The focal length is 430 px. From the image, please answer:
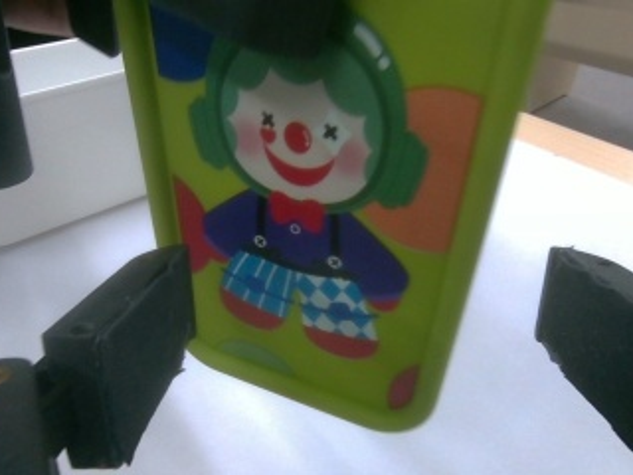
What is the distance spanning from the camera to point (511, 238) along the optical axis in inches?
11.09

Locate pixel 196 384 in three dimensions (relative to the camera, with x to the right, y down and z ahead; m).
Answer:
(-0.059, 0.072, 0.211)

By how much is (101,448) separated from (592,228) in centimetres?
31.3

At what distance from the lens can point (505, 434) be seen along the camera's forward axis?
18.6 centimetres

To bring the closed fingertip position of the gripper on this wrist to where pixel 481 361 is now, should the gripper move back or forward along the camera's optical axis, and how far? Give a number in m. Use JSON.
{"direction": "forward", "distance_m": 0.102}

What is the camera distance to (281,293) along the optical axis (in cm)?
10.8

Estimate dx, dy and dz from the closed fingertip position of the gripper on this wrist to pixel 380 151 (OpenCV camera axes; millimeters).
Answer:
(1, -25, -32)

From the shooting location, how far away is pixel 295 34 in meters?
0.068

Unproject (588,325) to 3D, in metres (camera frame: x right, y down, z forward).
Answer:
(0.052, 0.017, 0.080)

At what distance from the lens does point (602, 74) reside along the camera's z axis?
2.136 metres

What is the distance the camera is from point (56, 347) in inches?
2.41

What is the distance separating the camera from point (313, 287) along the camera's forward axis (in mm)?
103

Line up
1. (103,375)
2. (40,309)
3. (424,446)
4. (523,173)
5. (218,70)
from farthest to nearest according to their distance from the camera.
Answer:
(523,173), (40,309), (424,446), (218,70), (103,375)

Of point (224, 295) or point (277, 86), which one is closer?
point (277, 86)

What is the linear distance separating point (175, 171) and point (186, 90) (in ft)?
0.069

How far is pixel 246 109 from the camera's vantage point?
3.45 inches

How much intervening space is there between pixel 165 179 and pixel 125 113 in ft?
0.692

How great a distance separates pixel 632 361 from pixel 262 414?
0.162 m

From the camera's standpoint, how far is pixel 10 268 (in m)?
0.277

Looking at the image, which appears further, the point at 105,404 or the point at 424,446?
the point at 424,446

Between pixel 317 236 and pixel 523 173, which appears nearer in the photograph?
pixel 317 236

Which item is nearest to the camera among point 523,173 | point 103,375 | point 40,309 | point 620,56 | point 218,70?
point 103,375

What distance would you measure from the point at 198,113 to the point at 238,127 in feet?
0.033

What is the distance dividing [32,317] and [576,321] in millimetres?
270

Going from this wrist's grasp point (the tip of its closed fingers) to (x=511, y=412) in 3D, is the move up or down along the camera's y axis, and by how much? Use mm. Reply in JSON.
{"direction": "down", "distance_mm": 71}

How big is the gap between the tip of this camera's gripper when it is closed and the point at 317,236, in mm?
21

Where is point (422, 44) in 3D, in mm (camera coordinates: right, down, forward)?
(17, -31, 68)
